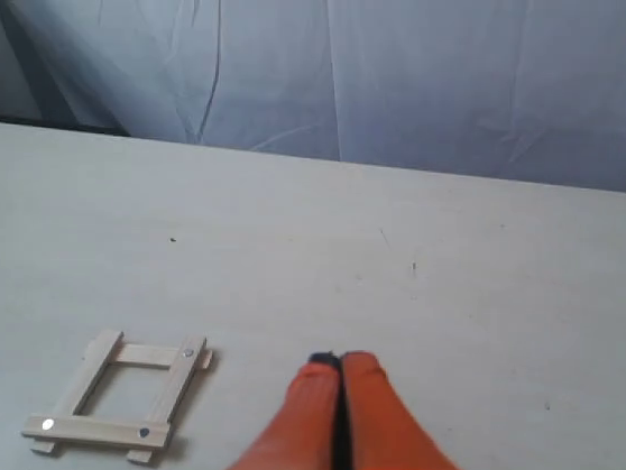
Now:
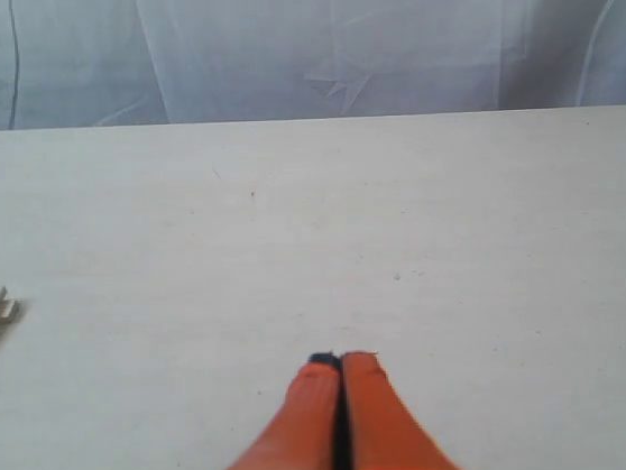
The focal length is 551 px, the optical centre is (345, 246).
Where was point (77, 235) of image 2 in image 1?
[261, 283]
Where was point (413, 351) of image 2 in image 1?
out of view
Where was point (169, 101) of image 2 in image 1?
[342, 126]
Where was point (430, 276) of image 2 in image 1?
[583, 409]
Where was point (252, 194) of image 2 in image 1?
[415, 266]
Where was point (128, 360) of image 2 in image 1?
hidden
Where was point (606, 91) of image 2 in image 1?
out of view
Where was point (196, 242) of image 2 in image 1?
[362, 315]
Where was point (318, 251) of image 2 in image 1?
[473, 351]
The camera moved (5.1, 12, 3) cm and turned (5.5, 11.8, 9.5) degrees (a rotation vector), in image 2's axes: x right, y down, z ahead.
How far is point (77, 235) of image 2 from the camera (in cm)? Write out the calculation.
Same point in image 1: (261, 283)
Lens distortion: small
Without the rotation = (261, 283) rotated by (-5.5, -11.8, -9.5) degrees = (150, 364)
Shift in y = 364 - 235 = 129 px
Pixels from centre = 364 - 246 = 118 px
Depth = (focal length · move down - pixels from centre · move ahead) / shift = (551 · 12 - 118 · 3) / 129 = (6612 - 354) / 129 = 6258 / 129 = 48.5 cm
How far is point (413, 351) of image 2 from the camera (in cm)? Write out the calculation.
Same point in image 1: out of view, so can't triangulate
Depth by eye ≈ 35.5 cm
